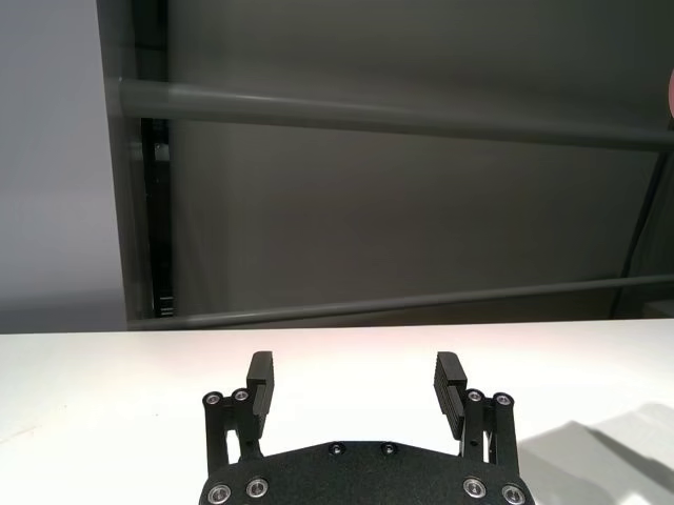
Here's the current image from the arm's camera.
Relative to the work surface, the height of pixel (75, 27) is 29 centimeters.
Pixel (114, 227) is 10 centimeters above the work surface.
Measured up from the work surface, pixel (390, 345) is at 0 centimeters.
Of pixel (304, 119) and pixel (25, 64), pixel (25, 64) is higher.
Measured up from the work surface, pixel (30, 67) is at 25 centimeters.
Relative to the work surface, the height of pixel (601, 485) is 0 centimeters.
